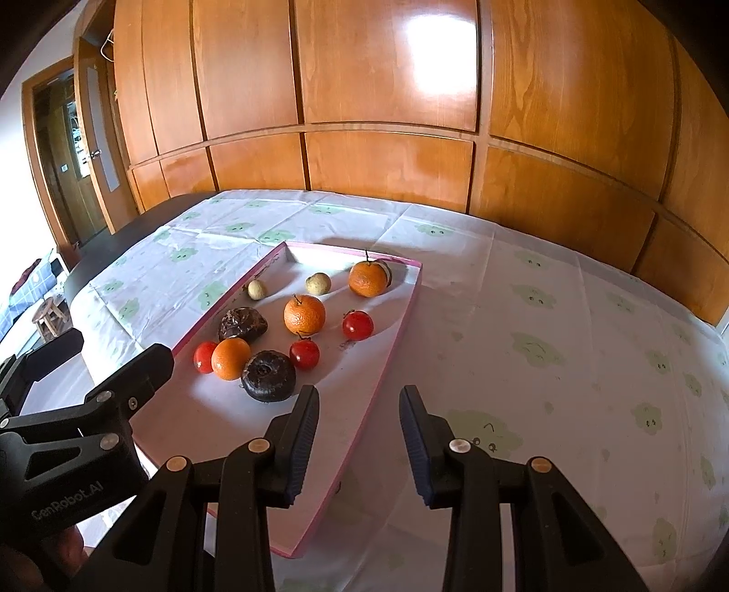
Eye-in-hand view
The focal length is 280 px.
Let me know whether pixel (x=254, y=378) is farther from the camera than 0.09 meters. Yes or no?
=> Yes.
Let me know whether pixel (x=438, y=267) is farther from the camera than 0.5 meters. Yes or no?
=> No.
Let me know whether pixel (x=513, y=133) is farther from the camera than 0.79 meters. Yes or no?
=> No.
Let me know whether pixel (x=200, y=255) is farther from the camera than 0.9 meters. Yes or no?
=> No.
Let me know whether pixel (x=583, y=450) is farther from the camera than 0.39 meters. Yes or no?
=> No.
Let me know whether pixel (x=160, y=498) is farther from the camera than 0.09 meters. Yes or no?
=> No.
